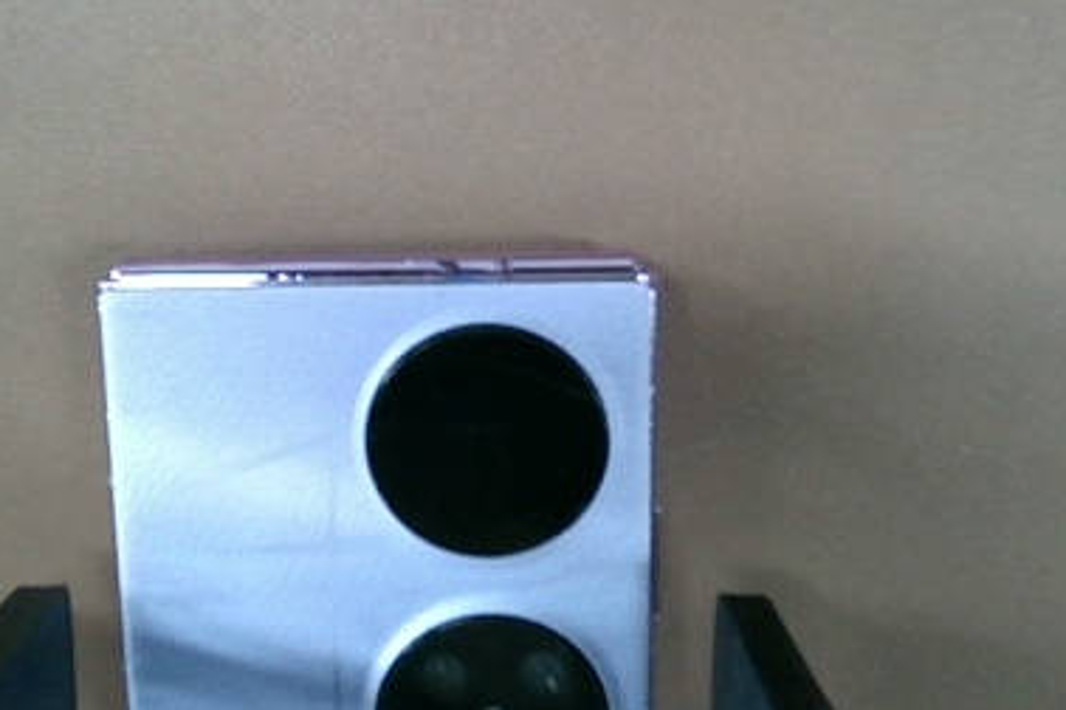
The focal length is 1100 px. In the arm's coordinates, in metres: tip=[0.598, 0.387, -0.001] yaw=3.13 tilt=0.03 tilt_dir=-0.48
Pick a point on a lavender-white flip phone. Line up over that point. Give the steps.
Lavender-white flip phone: at (379, 550)
Where the gripper would land: (403, 621)
Offset right in the picture ≈ -0.002 m
Offset up in the picture ≈ 0.015 m
Picture right, in the arm's axes = (cos(yaw), sin(yaw)) = (cos(3.13), sin(3.13)) = (-1.000, 0.012)
Picture up, in the arm's axes = (-sin(yaw), cos(yaw)) = (-0.012, -1.000)
Move = offset right × picture right + offset up × picture up = -0.002 × (-1.000, 0.012) + 0.015 × (-0.012, -1.000) = (0.002, -0.015) m
Target = tip + move = (0.598, 0.387) + (0.002, -0.015) = (0.600, 0.372) m
Length of the move = √(0.002² + (-0.015)²) = 0.015 m
Lined up before the move (within 0.02 m)? 0.015 < 0.02, so yes
